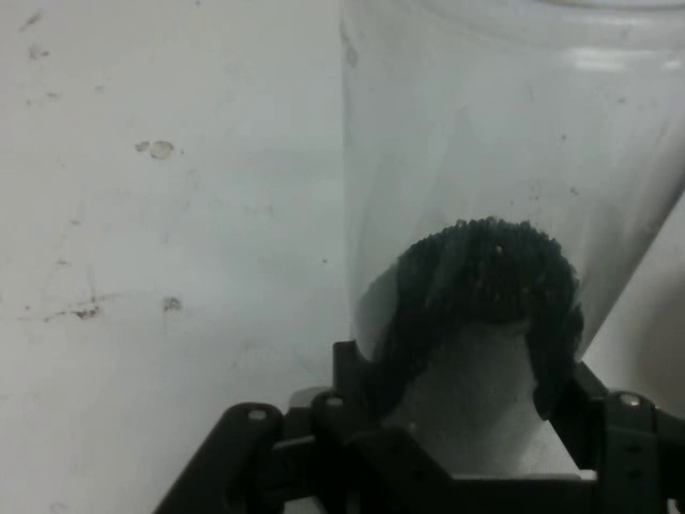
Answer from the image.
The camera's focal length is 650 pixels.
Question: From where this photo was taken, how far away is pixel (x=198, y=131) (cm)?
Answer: It's about 33.5 cm away.

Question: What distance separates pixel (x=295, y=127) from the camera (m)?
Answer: Looks like 0.330 m.

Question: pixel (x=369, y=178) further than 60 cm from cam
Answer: no

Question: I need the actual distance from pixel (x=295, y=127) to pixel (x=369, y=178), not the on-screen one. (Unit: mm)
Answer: Approximately 50 mm.

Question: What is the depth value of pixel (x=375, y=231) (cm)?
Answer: It's about 29.5 cm away.

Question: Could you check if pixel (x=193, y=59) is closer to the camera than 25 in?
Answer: yes

